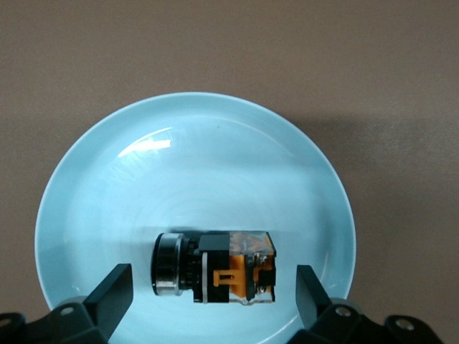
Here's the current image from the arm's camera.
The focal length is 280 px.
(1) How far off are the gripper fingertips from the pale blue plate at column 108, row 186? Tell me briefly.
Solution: Approximately 85 mm.
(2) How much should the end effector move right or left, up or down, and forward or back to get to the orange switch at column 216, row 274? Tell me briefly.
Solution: I'd say 2 mm right, 12 mm up and 18 mm back.
